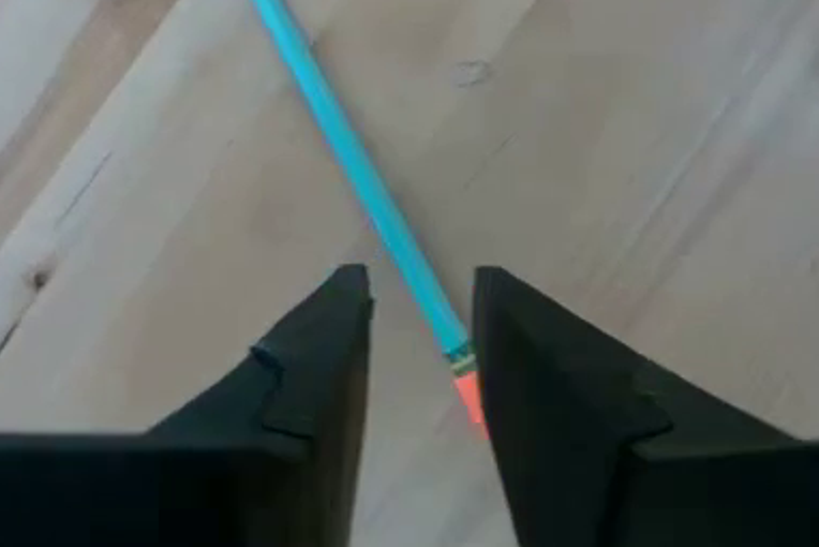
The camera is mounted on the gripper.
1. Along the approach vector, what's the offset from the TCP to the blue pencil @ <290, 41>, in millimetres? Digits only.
95
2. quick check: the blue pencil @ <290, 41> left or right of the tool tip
left
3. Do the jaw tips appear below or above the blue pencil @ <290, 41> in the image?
below
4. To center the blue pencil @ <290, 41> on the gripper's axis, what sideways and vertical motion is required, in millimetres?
32 left, 26 up
